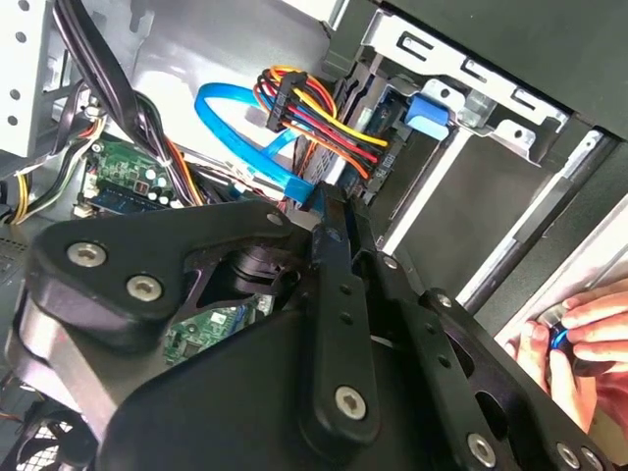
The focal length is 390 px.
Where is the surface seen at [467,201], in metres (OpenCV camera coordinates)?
(0.095, -0.020, 0.238)

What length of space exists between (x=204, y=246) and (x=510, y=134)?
0.131 m

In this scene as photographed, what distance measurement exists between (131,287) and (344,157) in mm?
112

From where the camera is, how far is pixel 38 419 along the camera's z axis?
327 millimetres

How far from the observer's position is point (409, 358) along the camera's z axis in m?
0.085

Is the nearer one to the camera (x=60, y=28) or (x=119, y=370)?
(x=119, y=370)

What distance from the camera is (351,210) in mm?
149

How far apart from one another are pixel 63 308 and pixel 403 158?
0.442ft

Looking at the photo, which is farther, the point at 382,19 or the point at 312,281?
the point at 382,19

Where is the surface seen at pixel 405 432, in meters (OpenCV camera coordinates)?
(0.017, 0.036, 0.070)

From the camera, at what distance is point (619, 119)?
0.451ft

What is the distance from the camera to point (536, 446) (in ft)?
0.258

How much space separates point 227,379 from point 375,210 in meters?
0.124

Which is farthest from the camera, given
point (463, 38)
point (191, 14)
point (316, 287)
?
point (191, 14)

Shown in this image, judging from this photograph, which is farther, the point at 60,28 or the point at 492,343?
the point at 60,28

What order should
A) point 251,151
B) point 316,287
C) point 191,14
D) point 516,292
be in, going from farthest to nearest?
1. point 191,14
2. point 516,292
3. point 251,151
4. point 316,287

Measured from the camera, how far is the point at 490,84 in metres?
0.135

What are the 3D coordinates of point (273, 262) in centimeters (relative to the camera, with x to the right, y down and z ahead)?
(-1.1, 0.8, 11.0)

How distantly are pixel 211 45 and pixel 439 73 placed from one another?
20.2 cm

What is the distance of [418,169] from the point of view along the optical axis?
16.6 cm

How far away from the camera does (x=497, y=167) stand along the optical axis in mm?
219

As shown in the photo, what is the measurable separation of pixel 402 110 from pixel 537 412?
0.113 metres

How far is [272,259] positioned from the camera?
0.109m
